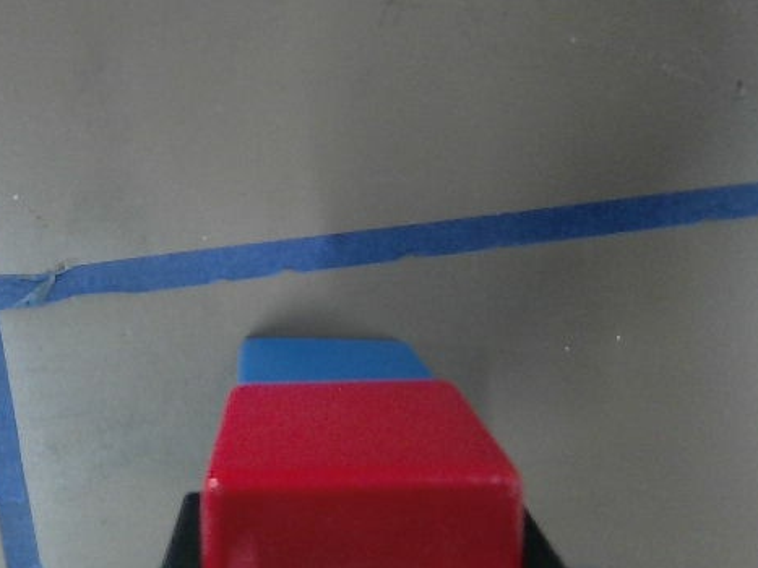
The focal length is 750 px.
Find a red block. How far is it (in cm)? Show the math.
Pixel: (362, 505)
Edges: (202, 513), (521, 513)
Span in pixels = 521 − 202 = 319 px
Real span ≈ 5.5 cm
Depth = focal length × real span ÷ span in pixels = 750 × 5.5 ÷ 319 = 12.9 cm
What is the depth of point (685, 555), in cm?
23.5
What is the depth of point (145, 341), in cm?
21.4
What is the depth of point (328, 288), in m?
0.214
